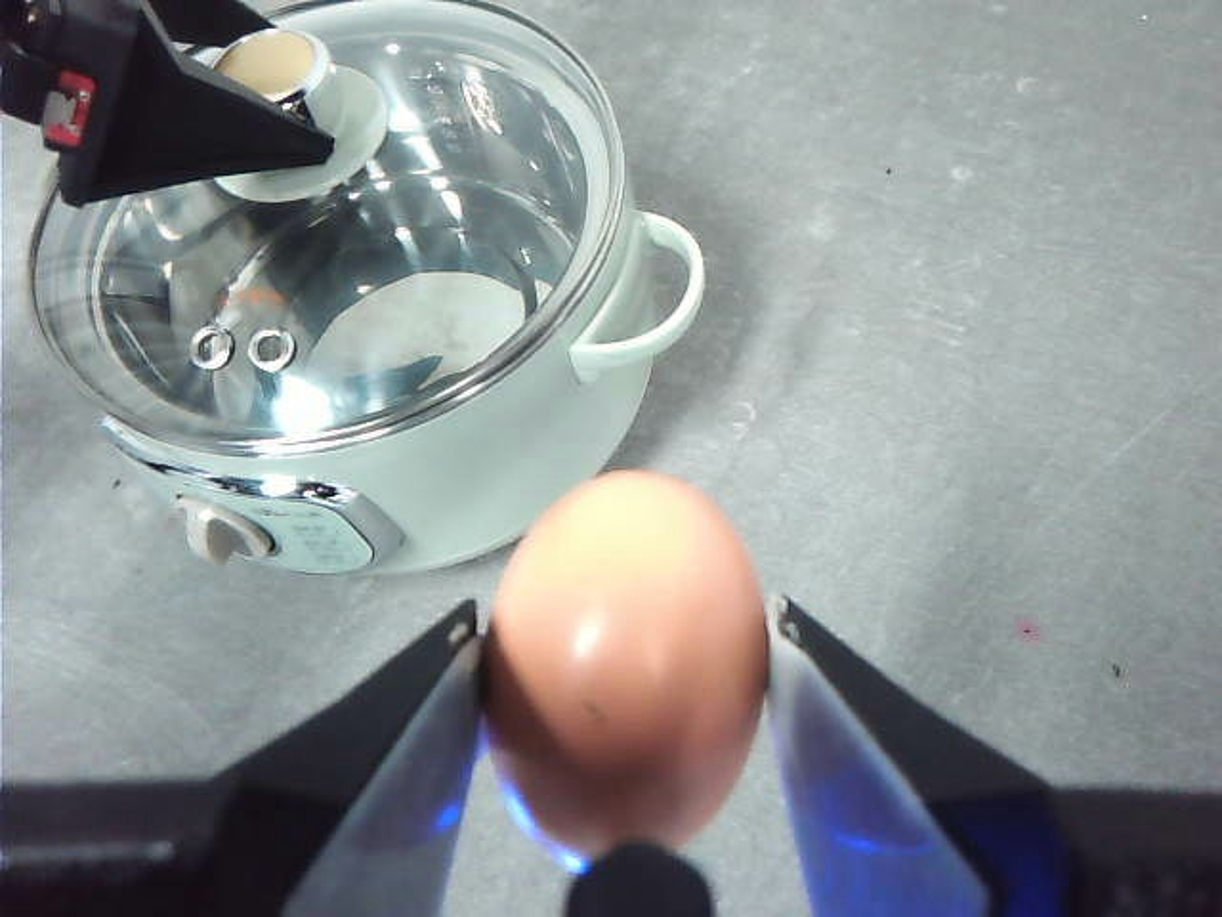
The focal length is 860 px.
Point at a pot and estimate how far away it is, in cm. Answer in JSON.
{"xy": [363, 367], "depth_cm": 44.0}
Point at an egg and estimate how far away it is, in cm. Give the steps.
Pixel: (625, 650)
Edges: (484, 664), (766, 664)
Size in the image = 766 - 484 = 282 px
Actual size ≈ 3.9 cm
Depth = focal length × actual size / size in the image = 860 × 3.9 / 282 = 11.9 cm
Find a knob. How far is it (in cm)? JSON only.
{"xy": [218, 533], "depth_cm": 33.1}
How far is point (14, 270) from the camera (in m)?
0.533
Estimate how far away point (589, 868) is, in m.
0.078
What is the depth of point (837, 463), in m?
0.421
